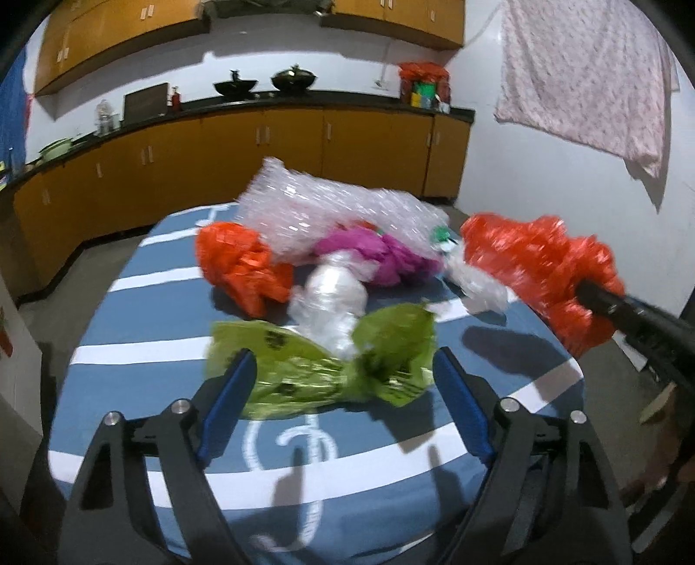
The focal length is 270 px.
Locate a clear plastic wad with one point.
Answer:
(330,300)

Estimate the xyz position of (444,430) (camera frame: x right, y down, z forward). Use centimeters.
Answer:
(7.2, 10.7, 16.5)

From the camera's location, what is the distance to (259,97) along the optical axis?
1.32 m

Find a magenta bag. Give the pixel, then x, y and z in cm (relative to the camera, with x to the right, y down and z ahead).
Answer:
(373,251), at (2.7, -3.3, 26.7)

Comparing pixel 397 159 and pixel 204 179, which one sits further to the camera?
pixel 397 159

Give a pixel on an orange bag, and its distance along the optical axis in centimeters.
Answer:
(238, 264), 22.8 centimeters

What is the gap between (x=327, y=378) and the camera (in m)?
0.18

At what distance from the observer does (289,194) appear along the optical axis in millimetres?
241

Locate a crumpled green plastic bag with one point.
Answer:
(321, 370)

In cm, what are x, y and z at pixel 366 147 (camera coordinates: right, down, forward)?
(13.0, -90.2, 159.2)

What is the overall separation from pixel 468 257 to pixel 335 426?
15.9 centimetres

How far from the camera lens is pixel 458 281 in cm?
28.4

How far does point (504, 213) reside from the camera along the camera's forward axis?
159.2cm

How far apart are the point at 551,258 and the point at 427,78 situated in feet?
7.45

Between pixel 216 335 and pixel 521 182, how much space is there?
185.5 cm

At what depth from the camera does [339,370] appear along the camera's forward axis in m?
0.18

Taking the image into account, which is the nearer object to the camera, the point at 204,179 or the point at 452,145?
the point at 204,179

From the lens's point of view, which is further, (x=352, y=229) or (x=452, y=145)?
(x=452, y=145)

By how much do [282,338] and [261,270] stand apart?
76mm

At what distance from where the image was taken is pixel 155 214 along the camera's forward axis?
1392 mm

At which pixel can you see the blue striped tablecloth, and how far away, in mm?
(130,347), 196 mm

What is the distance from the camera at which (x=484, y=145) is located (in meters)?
1.60
